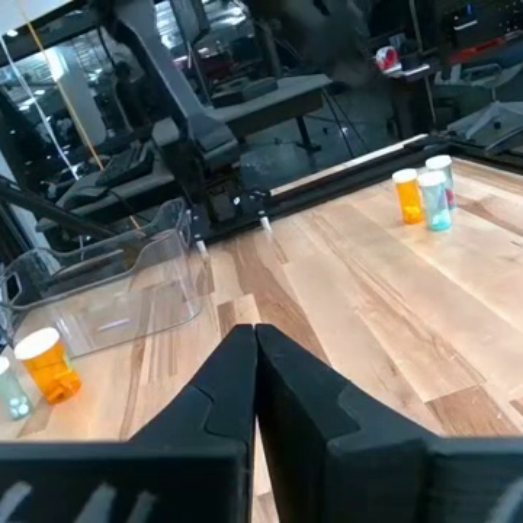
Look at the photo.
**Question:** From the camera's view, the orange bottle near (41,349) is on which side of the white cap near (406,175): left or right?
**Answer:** Left.

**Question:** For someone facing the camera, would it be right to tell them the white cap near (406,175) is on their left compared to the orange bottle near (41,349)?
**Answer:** Yes.

